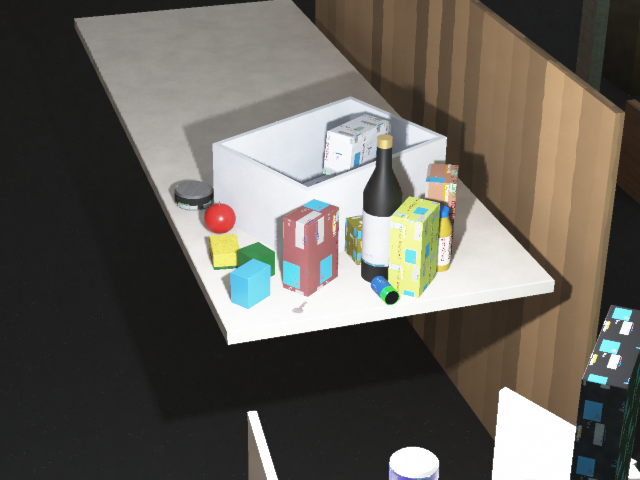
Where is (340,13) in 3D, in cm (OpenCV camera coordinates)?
(6.1, -67.6, 408.1)

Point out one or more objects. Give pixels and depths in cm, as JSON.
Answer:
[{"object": "battery", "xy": [384, 290], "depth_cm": 263.1}, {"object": "box", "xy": [353, 144], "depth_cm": 286.8}]

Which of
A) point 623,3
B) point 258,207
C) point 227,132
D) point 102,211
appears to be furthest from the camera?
point 623,3

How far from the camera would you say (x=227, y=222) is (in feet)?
9.37

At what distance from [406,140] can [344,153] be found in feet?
0.62

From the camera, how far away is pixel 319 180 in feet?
10.21

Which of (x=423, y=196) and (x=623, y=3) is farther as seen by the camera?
(x=623, y=3)

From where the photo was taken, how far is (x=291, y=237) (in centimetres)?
262.5

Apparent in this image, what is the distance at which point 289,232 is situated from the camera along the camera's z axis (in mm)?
2623

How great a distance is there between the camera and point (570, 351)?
290.5 centimetres

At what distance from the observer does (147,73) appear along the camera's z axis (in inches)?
145.27

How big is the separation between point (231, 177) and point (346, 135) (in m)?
0.26

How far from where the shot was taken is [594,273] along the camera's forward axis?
9.028ft

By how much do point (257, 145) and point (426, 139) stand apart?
1.199ft

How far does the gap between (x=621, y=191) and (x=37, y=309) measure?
1.99m

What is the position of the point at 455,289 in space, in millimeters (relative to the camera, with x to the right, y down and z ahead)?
(267, 98, 2695)

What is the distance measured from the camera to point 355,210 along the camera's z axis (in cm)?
280.8

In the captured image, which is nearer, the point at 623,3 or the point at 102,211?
the point at 102,211
